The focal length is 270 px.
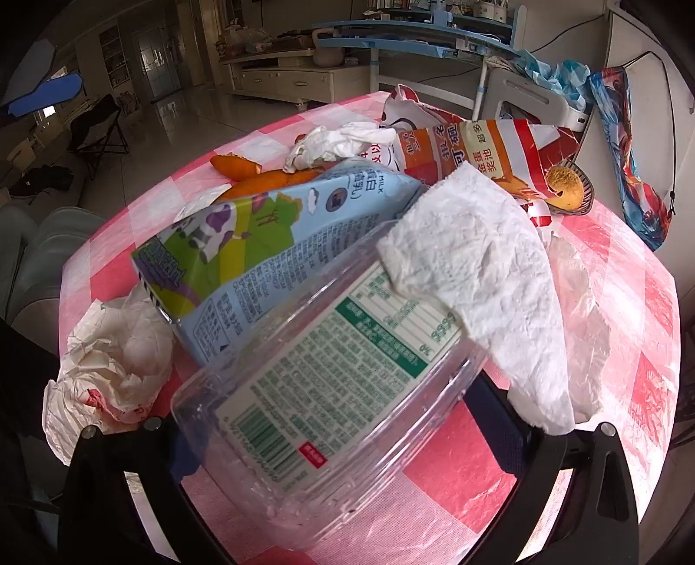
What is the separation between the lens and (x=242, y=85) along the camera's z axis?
159.7cm

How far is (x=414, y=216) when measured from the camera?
3.30 inches

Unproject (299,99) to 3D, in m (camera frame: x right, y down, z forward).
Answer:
(-0.298, -1.179, 1.309)

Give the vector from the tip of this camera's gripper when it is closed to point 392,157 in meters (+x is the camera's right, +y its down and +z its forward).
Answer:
(0.029, -0.126, 0.033)

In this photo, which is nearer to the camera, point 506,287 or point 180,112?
point 506,287

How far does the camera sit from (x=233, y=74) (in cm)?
157.4

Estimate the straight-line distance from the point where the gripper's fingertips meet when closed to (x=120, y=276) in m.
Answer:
0.18

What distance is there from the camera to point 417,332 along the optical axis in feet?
0.20

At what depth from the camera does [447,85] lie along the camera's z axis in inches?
37.42

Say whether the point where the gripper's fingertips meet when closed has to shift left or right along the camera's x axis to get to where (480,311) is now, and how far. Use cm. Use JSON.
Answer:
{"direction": "right", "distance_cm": 3.3}

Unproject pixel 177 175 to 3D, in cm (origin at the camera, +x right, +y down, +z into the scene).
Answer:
(-17.3, -11.8, 21.3)

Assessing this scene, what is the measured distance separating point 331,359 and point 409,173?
0.474 feet

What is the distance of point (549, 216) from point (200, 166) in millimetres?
303

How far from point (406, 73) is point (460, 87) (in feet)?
1.04

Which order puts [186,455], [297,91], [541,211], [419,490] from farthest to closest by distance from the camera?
[297,91]
[541,211]
[419,490]
[186,455]

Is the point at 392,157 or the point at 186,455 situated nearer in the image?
the point at 186,455

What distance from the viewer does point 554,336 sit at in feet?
0.21

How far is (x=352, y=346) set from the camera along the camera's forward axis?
6.1cm

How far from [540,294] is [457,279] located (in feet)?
0.11

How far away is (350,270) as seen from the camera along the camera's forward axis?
0.244 feet

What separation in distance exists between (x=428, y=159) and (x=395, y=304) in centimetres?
12.1

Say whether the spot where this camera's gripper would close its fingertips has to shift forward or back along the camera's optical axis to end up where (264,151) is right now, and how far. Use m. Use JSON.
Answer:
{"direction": "forward", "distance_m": 0.095}

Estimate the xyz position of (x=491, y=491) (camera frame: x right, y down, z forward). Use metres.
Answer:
(0.062, 0.085, 0.077)

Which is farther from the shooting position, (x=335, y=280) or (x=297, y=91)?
(x=297, y=91)

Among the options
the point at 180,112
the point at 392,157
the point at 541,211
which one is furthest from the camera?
the point at 180,112

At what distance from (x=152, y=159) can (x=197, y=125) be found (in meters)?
0.47

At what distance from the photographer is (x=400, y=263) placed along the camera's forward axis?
72 millimetres
